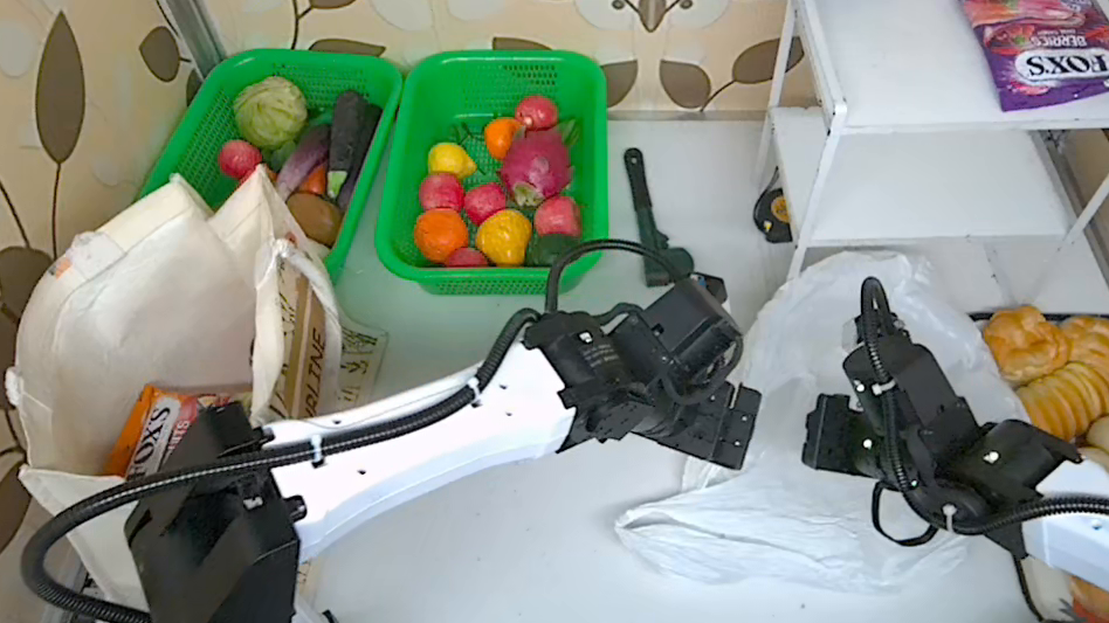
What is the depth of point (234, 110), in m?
1.145
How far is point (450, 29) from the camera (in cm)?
114.2
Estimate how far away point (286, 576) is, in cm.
42.6
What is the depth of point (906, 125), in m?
0.760
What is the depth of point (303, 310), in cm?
84.5
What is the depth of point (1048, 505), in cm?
55.6
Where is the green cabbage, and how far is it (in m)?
(270, 111), 1.119 m
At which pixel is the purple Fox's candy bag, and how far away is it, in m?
(1047, 43), 0.788 m
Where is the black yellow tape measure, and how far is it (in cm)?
(767, 212), 109.9 cm
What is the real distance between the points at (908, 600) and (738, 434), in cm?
28.7
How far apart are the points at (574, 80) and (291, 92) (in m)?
0.376
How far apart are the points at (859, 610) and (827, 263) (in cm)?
34.4
